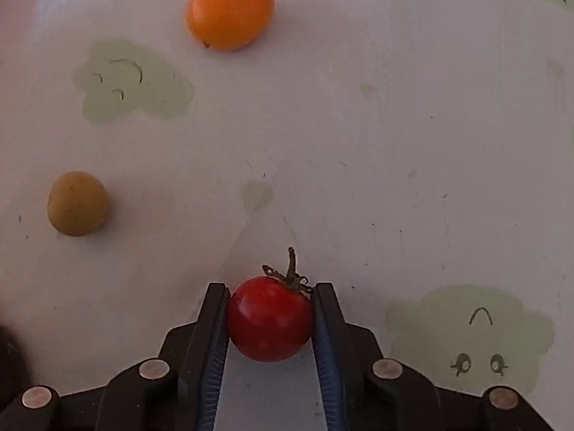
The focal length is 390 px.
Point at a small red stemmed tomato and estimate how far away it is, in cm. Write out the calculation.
Location: (268, 310)
Edge pixels: (233, 342), (308, 289)
Size in pixels = √((308 − 233)² + (342 − 289)²) = 92 px
Real size ≈ 2.7 cm
Depth = focal length × real size ÷ size in pixels = 390 × 2.7 ÷ 92 = 11.4 cm
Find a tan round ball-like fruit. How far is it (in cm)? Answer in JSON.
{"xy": [78, 198], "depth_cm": 12.6}
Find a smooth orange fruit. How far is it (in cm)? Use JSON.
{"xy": [230, 9], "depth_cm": 14.5}
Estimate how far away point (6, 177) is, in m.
0.154
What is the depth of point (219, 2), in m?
0.144
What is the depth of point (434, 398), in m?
0.067
